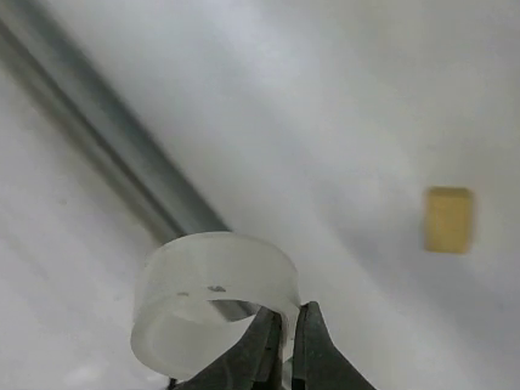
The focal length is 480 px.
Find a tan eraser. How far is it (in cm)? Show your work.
Location: (450, 204)
Edges: (449, 187), (449, 252)
Size in pixels = 252 - 187 = 65 px
True size: about 3.4 cm
Depth = focal length * true size / size in pixels = 480 * 3.4 / 65 = 25.1 cm
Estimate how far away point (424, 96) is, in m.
0.227
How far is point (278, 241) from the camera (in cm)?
30.4
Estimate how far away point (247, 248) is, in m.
0.135
